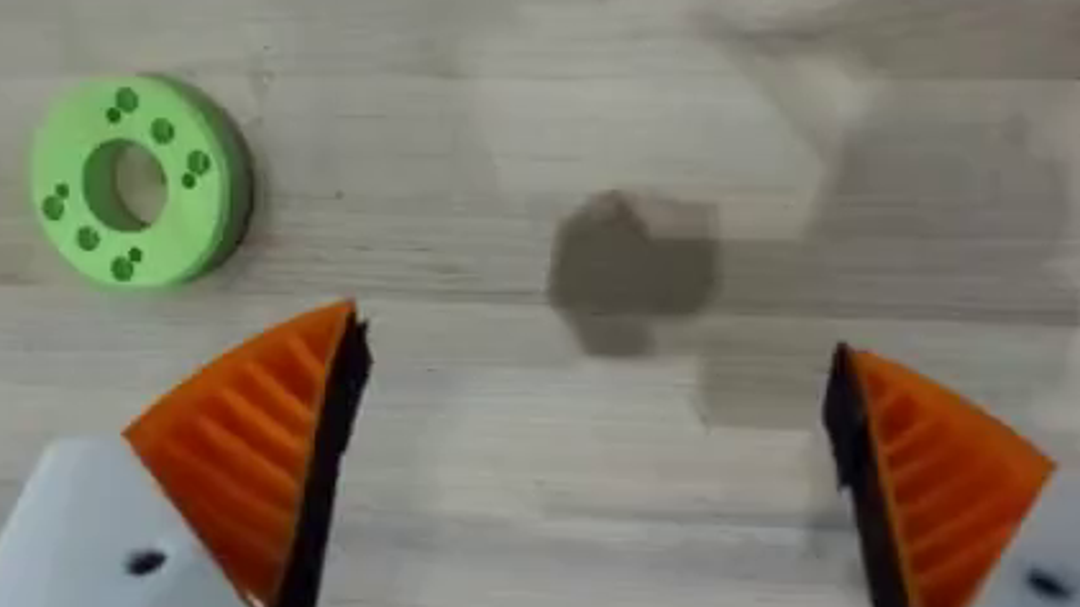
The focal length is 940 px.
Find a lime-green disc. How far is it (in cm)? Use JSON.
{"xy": [121, 113], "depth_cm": 37.8}
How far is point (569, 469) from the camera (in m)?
0.400
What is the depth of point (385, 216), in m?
0.390
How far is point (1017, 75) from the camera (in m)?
0.348
